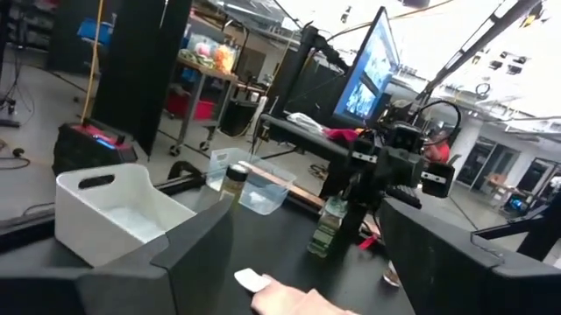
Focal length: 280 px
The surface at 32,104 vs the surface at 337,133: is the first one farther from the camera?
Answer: Yes.
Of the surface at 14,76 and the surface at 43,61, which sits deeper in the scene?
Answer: surface at 43,61
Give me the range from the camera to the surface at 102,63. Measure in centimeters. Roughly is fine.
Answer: 317
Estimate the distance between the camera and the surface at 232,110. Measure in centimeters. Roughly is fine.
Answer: 382
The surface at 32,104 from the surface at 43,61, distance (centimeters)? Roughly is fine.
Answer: 177
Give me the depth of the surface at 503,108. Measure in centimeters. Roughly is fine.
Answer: 340
